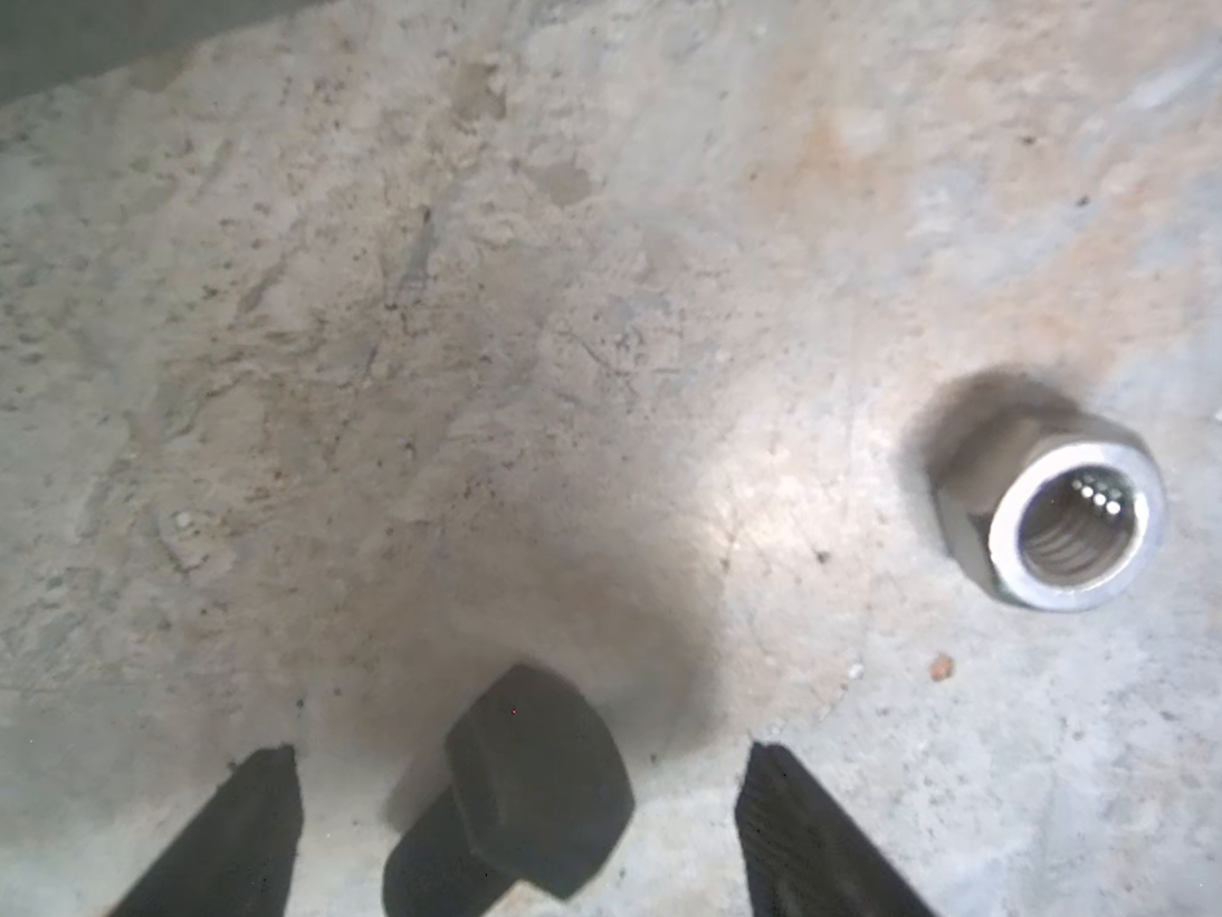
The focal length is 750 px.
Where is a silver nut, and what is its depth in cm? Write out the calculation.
Pixel: (1052, 499)
Edges: (979, 582), (1127, 430)
Apparent size = √((1127 - 979)² + (582 - 430)²) = 212 px
Physical size ≈ 2.5 cm
Depth = focal length · physical size / apparent size = 750 · 2.5 / 212 = 8.8 cm
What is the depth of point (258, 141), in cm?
8.6
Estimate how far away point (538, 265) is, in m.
0.091
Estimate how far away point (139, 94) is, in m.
0.085
